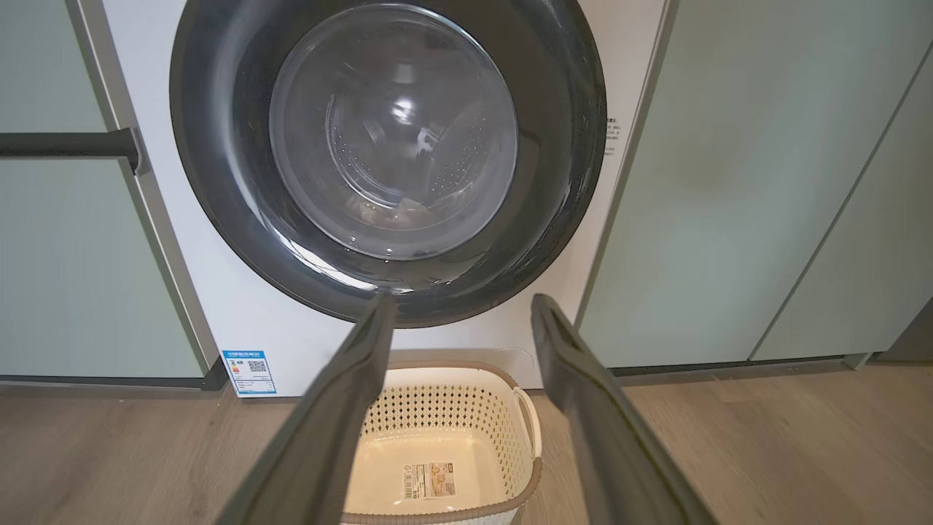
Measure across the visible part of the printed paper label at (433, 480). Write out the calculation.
Actual size ≈ 7.6 cm
Edge pixels: (403, 482), (454, 479)
Size in the image = √((454 - 403)² + (482 - 479)²) = 51 px
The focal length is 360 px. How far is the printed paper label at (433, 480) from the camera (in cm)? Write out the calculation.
Distance = focal length · actual size / size in the image = 360 · 7.6 / 51 = 53.6 cm
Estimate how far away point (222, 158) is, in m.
0.405
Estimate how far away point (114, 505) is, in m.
0.473
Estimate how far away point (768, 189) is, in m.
0.518
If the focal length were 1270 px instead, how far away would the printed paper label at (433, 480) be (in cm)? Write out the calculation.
Distance = focal length · actual size / size in the image = 1270 · 7.6 / 51 = 189.3 cm
